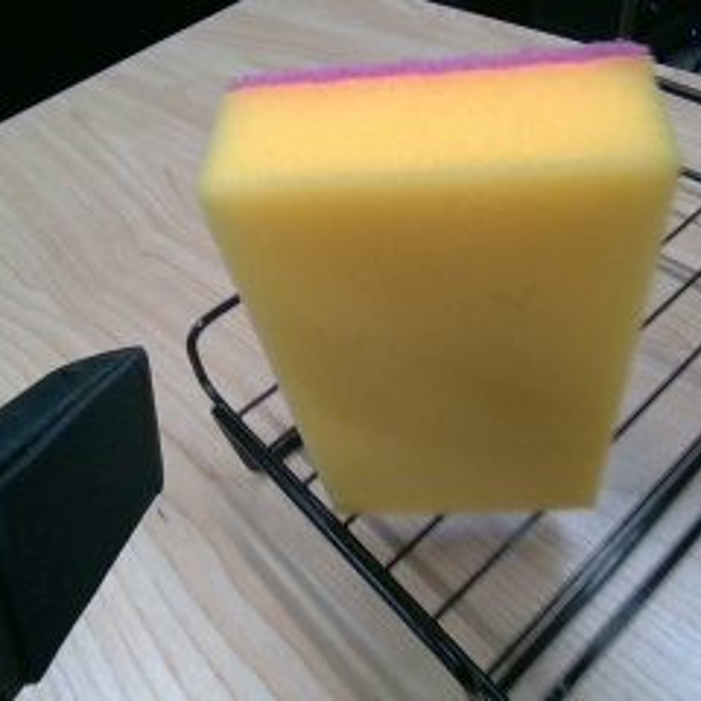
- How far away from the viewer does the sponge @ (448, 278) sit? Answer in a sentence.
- The depth of the sponge @ (448, 278) is 10.3 cm.
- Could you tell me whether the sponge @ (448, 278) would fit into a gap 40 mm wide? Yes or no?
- no
